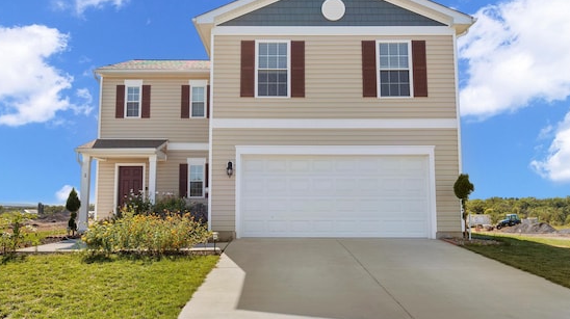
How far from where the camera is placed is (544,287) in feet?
21.1

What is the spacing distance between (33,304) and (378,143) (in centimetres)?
862

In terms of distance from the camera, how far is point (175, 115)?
14.5 metres

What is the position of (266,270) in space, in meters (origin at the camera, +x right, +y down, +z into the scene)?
(-0.32, 1.93, 7.06)

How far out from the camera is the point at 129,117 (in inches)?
570

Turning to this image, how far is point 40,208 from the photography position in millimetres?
23405

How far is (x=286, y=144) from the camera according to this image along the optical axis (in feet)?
36.0

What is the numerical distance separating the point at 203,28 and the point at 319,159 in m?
4.94

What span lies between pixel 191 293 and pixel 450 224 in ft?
25.8

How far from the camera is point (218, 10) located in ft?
37.1

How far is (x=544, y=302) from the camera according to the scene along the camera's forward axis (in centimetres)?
560

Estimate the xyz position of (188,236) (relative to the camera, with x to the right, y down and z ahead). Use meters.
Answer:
(-2.09, 1.67, 8.78)

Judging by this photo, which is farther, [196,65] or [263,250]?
[196,65]

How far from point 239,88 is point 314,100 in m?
2.06

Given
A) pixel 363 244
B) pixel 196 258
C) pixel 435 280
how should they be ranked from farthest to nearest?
pixel 363 244 > pixel 196 258 > pixel 435 280

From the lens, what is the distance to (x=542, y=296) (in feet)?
19.3

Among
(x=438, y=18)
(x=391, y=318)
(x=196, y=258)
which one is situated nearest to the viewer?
(x=391, y=318)

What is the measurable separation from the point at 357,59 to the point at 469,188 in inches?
176

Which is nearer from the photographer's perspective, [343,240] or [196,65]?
[343,240]

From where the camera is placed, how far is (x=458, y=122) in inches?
445

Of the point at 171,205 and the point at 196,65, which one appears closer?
the point at 171,205

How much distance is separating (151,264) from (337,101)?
21.5ft

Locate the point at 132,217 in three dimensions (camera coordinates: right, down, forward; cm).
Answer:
(-346, 132, 914)
